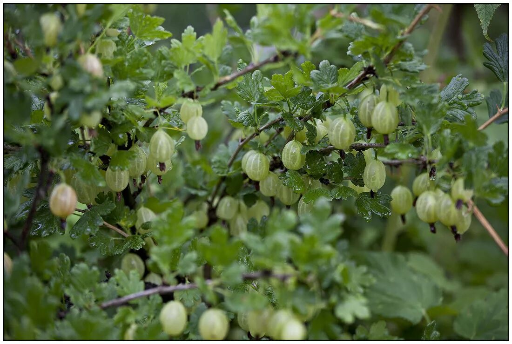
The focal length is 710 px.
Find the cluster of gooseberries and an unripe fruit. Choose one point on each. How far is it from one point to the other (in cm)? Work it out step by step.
Cluster of gooseberries: pixel (435, 204), depth ≈ 41.7 cm
Unripe fruit: pixel (62, 200), depth ≈ 39.6 cm
Offset in the image plane ≈ 21.3 cm
Depth offset = 41.7 − 39.6 = 2.1 cm
Straight-line distance = √(offset in the image plane² + depth offset²) = √(21.3² + 2.1²) = 21.4 cm
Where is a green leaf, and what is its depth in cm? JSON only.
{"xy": [400, 289], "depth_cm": 65.2}
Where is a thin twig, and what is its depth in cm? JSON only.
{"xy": [185, 286], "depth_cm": 37.7}
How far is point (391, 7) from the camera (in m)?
0.400
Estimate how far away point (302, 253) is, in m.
0.352
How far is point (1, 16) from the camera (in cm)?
38.8
